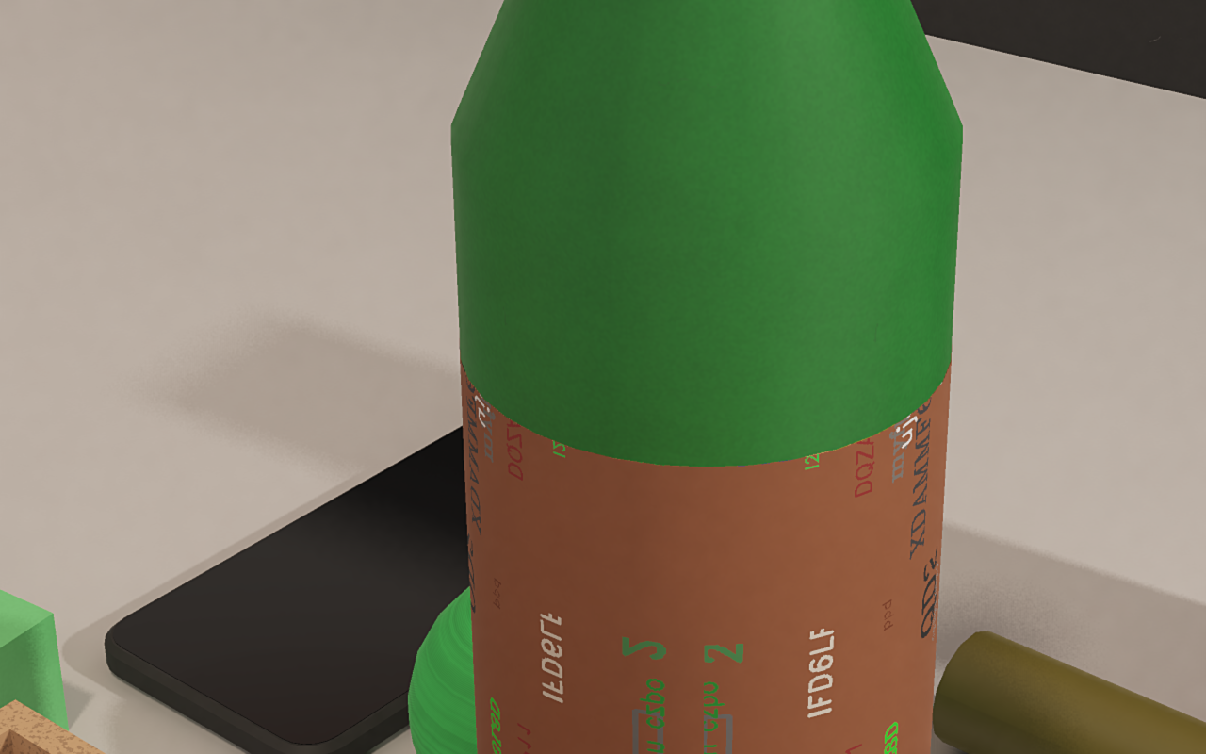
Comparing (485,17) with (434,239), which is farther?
(485,17)

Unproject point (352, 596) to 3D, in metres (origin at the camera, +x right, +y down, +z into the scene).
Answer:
(-0.056, 0.049, 0.632)

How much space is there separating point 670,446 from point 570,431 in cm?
1.5

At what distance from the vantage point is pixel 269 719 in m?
0.592

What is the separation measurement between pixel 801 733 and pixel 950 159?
0.091 metres

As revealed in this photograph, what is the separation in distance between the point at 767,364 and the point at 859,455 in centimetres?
2.4

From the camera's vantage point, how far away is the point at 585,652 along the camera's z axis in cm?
42.8

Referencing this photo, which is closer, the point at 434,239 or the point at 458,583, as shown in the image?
the point at 458,583

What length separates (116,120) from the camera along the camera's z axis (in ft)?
2.871

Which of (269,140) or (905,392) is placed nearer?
(905,392)

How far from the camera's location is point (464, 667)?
0.540 metres

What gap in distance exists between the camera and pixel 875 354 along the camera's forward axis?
40.6 centimetres

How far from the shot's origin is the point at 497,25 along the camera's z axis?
411 millimetres

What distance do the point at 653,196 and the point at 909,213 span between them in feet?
0.125

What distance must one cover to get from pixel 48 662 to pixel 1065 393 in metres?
0.273

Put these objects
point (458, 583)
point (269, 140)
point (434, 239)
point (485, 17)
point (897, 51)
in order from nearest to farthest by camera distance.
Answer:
point (897, 51) → point (458, 583) → point (434, 239) → point (269, 140) → point (485, 17)

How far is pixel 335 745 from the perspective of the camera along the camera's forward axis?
1.922 feet

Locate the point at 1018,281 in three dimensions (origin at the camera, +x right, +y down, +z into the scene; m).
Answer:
(0.113, -0.026, 0.775)

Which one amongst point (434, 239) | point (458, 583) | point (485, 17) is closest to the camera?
point (458, 583)

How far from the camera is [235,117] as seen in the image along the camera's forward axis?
0.876 metres

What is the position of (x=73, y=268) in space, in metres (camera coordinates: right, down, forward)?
(-0.147, -0.030, 0.789)

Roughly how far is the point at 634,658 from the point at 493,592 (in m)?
0.028

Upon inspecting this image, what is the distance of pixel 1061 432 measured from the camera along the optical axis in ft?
2.313
